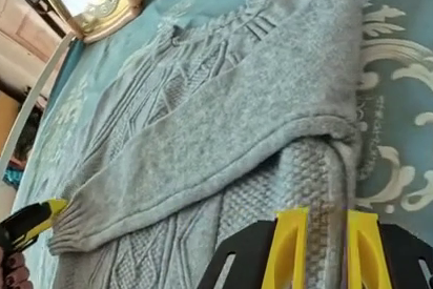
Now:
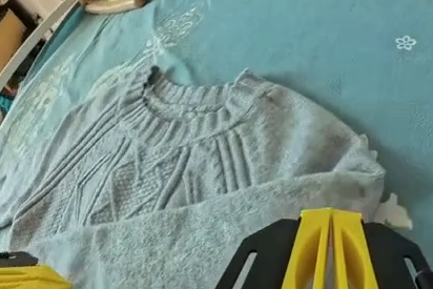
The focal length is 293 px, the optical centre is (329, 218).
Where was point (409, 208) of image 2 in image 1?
[399, 8]
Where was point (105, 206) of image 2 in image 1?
[161, 108]
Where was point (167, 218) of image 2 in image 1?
[220, 78]
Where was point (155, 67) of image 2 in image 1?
[175, 27]
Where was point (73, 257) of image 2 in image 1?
[131, 156]
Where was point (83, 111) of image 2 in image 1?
[118, 83]
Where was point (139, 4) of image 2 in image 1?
[137, 12]
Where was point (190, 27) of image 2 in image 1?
[193, 0]
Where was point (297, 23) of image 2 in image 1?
out of view
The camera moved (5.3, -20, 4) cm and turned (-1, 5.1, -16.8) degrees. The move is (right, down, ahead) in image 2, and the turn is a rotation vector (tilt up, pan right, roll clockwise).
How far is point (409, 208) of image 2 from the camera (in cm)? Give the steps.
Same point in image 1: (399, 8)
Lens distortion: too large to triangulate
Estimated depth ≈ 23.1 cm
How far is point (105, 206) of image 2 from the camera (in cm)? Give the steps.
Same point in image 1: (161, 108)
Lens distortion: too large to triangulate
Estimated depth ≈ 27.4 cm
